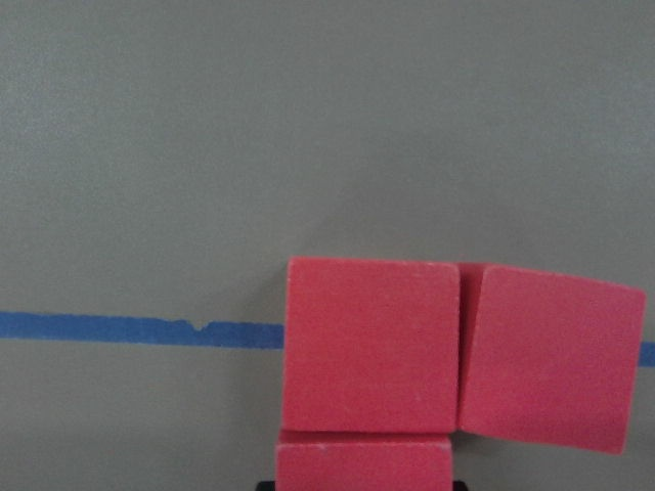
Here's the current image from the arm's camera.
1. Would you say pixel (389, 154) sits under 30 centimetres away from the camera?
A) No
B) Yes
B
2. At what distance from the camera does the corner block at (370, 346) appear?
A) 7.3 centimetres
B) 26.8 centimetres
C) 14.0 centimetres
C
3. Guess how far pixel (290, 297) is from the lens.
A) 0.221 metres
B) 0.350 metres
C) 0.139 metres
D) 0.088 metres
C
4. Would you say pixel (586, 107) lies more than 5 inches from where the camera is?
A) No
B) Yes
B
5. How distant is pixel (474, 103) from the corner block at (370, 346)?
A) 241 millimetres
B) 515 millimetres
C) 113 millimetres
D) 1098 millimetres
C
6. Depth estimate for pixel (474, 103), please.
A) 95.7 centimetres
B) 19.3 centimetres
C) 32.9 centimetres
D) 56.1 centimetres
B
